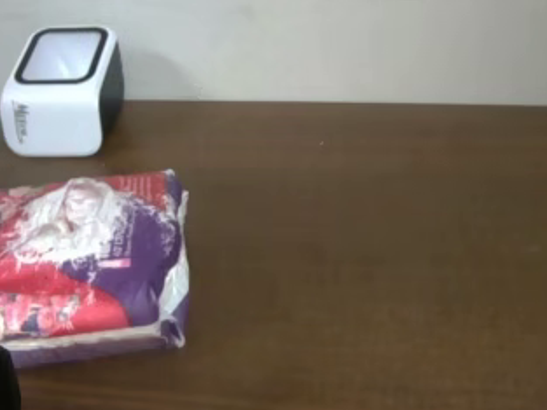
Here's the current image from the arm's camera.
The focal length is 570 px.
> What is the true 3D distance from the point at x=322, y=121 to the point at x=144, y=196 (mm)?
285 millimetres
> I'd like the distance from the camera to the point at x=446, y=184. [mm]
About 473 millimetres.
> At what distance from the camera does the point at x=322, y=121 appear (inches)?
Roughly 23.0 inches.
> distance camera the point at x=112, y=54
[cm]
About 55.1 centimetres.
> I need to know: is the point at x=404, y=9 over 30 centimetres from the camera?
Yes
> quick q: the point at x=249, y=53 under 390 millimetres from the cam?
No
